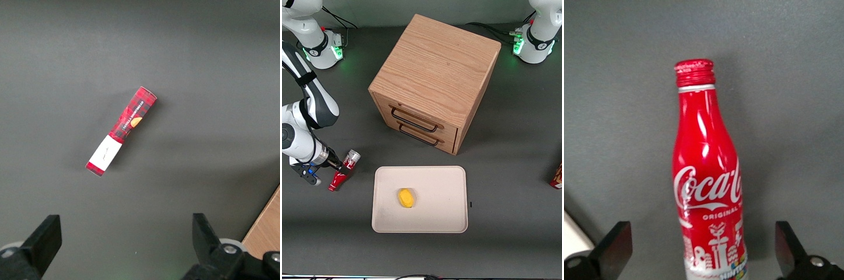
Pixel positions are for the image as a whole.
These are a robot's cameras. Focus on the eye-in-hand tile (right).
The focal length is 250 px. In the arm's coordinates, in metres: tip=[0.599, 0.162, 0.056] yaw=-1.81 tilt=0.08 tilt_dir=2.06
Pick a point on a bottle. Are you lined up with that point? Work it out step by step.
Bottle: pixel (705, 180)
Spot straight below the gripper: (703, 215)
Offset right in the image ≈ 0.003 m
Offset up in the image ≈ 0.025 m
Image right, in the arm's axes = (cos(yaw), sin(yaw)) = (cos(-1.81), sin(-1.81)) = (-0.237, -0.972)
Image up, in the arm's axes = (-sin(yaw), cos(yaw)) = (0.972, -0.237)
Move = offset right × image right + offset up × image up = 0.003 × (-0.237, -0.972) + 0.025 × (0.972, -0.237) = (0.024, -0.009) m
Target = tip + move = (0.599, 0.162) + (0.024, -0.009) = (0.623, 0.153) m
Length of the move = √(0.024² + (-0.009)²) = 0.026 m
Lined up (within 0.02 m)? 0.026 ≥ 0.02, so no
